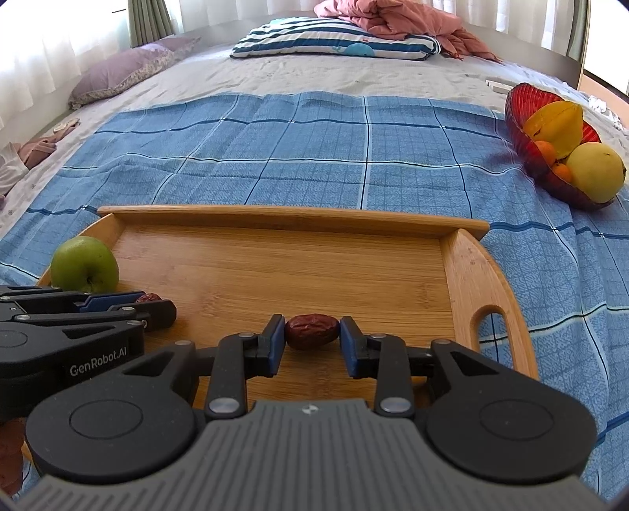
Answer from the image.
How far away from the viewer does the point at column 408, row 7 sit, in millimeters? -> I'd estimate 659 millimeters.
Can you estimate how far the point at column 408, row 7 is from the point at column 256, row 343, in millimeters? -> About 1040 millimeters.
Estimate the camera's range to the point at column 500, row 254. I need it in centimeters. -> Close to 20.9 centimeters.
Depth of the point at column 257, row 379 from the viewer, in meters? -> Around 0.157 meters.
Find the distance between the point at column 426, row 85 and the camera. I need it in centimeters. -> It's about 53.8 centimeters away.
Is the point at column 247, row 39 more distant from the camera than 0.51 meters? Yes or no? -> yes
